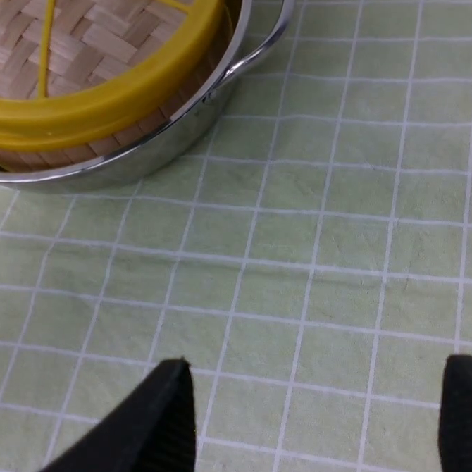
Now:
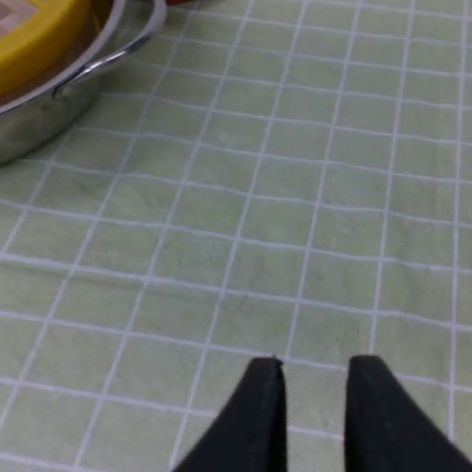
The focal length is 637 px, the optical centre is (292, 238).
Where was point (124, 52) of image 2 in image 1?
[263, 48]
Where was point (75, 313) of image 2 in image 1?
[253, 306]
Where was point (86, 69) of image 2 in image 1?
[230, 70]
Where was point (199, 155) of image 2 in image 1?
[344, 131]
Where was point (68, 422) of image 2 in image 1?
[265, 409]
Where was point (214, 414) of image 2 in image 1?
[394, 398]
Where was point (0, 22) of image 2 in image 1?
[153, 33]
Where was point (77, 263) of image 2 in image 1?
[247, 256]
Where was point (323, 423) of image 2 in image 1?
out of view
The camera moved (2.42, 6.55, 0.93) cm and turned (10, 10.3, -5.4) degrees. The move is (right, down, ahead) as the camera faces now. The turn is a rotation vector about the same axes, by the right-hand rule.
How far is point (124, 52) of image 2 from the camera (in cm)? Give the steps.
Match in image 1: (263, 48)
Lens distortion: small
With the camera's turn undone = (263, 48) rotated by (-10, -10.3, 5.4) degrees = (162, 154)
Shift in y = 154 - 52 = 102 px
Pixels from centre = 154 - 238 = -84 px
Depth = (focal length * move down - pixels from centre * move ahead) / shift = (637 * 6.55 - (-84) * 0.93) / 102 = (4172.35 - (-78.12)) / 102 = 4250.47 / 102 = 41.7 cm
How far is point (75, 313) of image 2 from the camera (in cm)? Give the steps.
Match in image 1: (253, 306)
Lens distortion: small
With the camera's turn undone = (253, 306) rotated by (-10, -10.3, 5.4) degrees = (120, 416)
Shift in y = 416 - 313 = 103 px
Pixels from centre = 416 - 238 = 178 px
Depth = (focal length * move down - pixels from centre * move ahead) / shift = (637 * 6.55 - 178 * 0.93) / 103 = (4172.35 - 165.54) / 103 = 4006.81 / 103 = 38.9 cm
